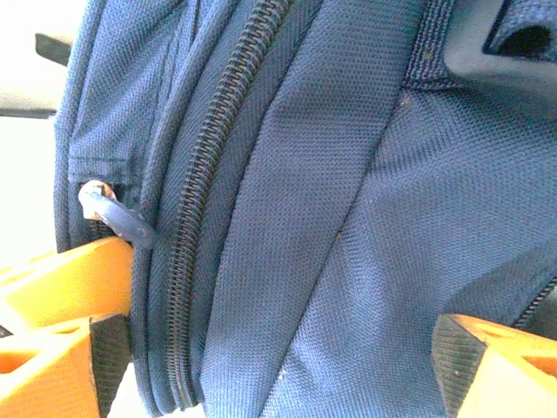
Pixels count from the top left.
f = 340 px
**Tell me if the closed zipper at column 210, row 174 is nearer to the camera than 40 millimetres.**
no

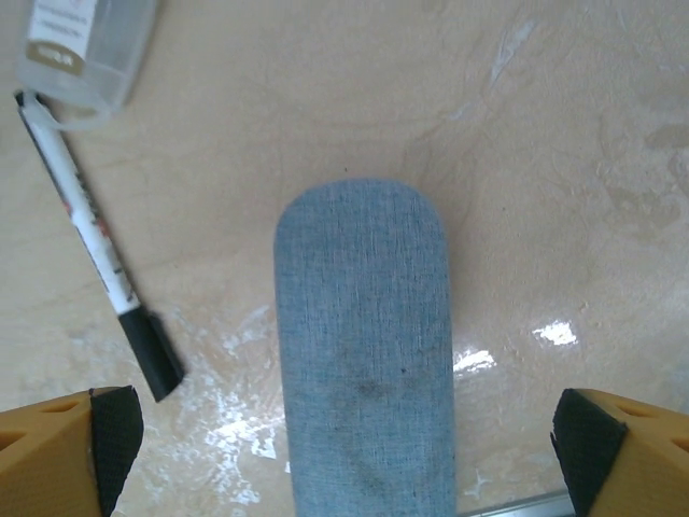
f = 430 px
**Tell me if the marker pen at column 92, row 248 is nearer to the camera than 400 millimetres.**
yes

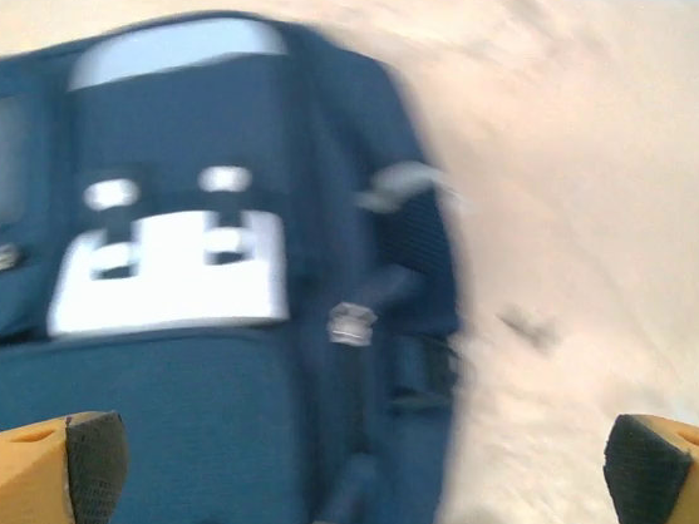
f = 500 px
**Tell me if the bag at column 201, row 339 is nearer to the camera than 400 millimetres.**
yes

